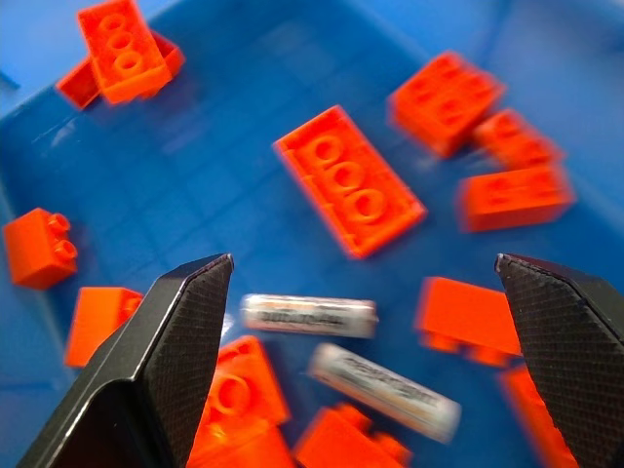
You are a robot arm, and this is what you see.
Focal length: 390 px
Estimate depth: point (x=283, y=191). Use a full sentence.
The distance between the lens and point (x=283, y=191) is 170 millimetres.
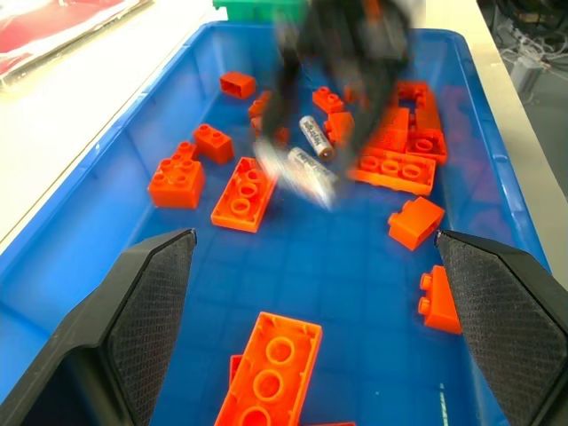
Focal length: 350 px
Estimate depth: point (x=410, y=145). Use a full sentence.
The distance between the lens and point (x=410, y=145) is 267 millimetres.
